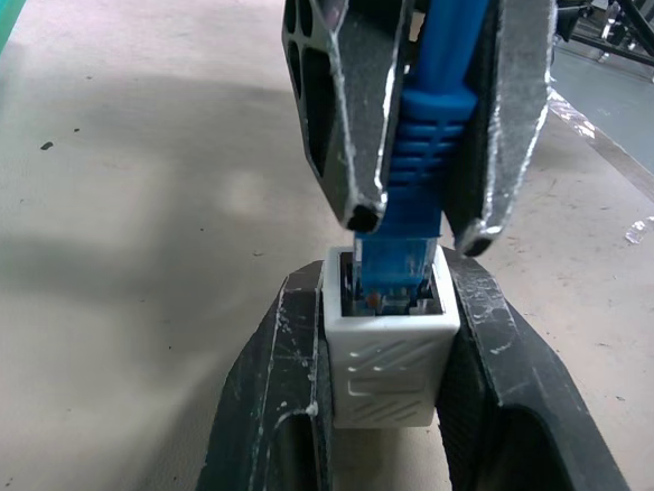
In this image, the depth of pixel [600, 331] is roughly 120 millimetres.
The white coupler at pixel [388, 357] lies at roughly 72 millimetres from the camera.
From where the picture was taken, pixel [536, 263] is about 136 millimetres away.
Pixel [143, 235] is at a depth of 114 millimetres.
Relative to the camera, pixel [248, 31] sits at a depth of 227 millimetres.
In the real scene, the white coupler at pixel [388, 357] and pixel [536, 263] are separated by 86 millimetres, point to point.
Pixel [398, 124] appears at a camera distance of 57 millimetres.
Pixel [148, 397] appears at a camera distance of 85 millimetres.
